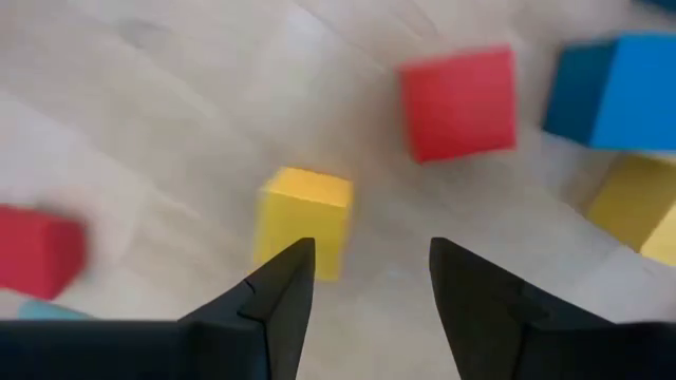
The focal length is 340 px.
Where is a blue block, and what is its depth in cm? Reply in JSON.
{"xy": [619, 90], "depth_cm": 9.4}
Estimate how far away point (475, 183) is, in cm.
13.6
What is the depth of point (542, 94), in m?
0.12
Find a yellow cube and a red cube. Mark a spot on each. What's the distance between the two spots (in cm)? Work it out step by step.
Yellow cube: pixel (305, 215), depth ≈ 11.4 cm
Red cube: pixel (459, 100), depth ≈ 10.0 cm
Gap across the image ≈ 5.8 cm
Depth gap = 11.4 − 10.0 = 1.4 cm
Total distance = √(gap across the image² + depth gap²) = √(5.8² + 1.4²) = 6.0 cm
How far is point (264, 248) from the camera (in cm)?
11.9
